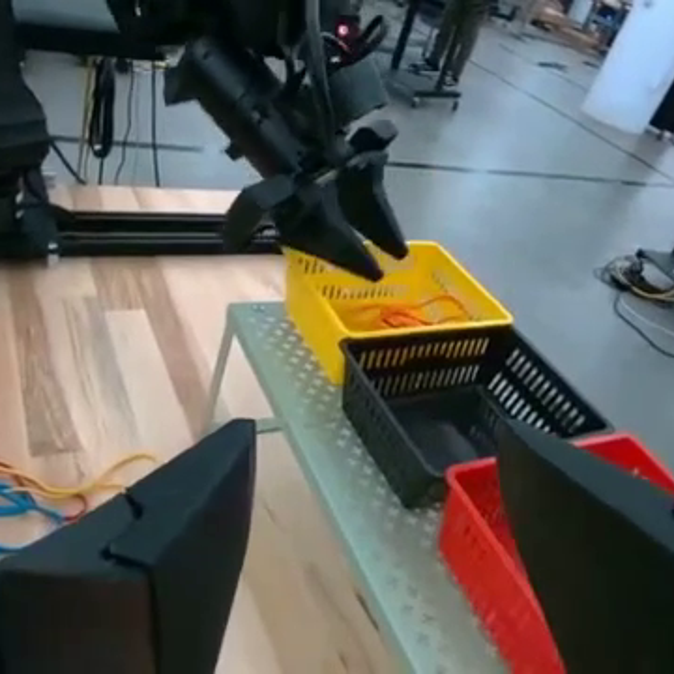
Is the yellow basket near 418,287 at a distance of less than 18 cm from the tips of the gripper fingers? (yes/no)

No.

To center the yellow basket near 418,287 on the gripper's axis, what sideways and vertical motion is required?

0.072 m right; 0.086 m down.

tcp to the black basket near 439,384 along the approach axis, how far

About 0.318 m.

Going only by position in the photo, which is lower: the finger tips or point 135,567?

Point 135,567.

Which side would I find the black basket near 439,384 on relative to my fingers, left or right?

Right.

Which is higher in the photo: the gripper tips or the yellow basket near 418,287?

The yellow basket near 418,287.

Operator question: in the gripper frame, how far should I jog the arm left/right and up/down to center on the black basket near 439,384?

0.075 m right; 0.133 m down.

